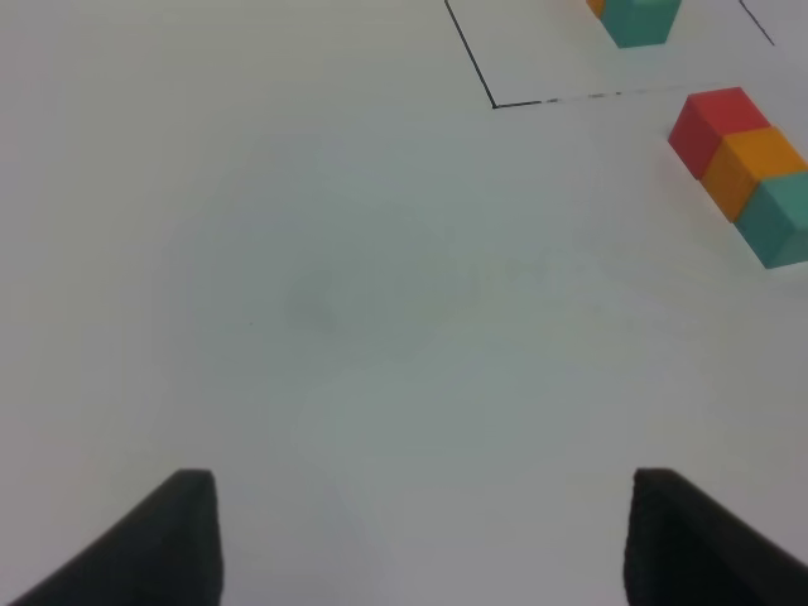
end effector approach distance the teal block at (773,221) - 12.7 in
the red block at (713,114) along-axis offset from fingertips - 15.1 in
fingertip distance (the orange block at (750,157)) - 15.9 in
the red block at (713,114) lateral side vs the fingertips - Right
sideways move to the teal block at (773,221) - 8.1 in to the right
